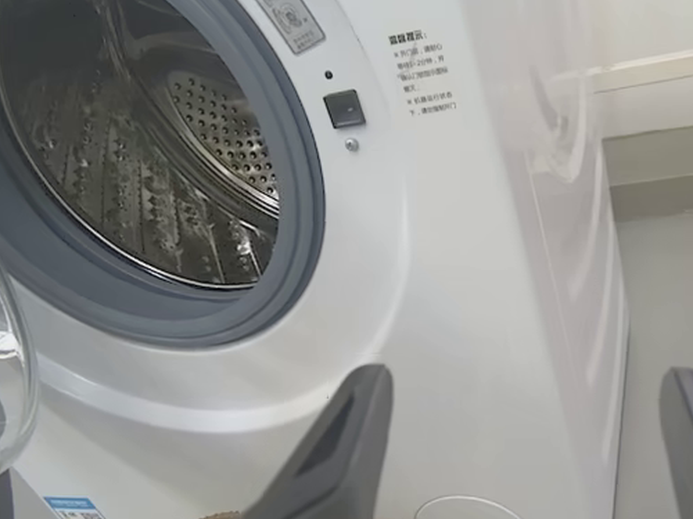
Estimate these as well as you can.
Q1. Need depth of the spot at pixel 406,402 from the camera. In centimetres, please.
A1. about 51.9 cm

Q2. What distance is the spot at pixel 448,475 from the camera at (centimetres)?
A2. about 54.6 cm

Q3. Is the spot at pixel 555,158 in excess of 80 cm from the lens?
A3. nope

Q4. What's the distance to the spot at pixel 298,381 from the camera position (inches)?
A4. about 22.7 in

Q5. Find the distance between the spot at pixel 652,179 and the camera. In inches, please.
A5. about 40.7 in

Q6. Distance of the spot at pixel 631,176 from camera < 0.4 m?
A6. nope

